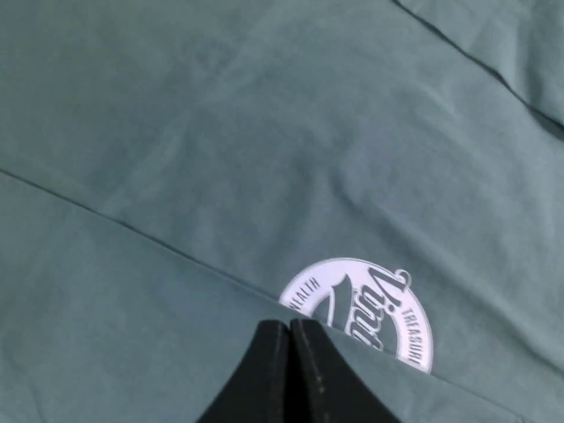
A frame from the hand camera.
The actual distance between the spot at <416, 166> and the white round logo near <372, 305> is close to 9.0 cm.
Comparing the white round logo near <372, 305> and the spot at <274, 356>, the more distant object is the white round logo near <372, 305>.
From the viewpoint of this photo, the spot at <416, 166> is 31.8 cm away.
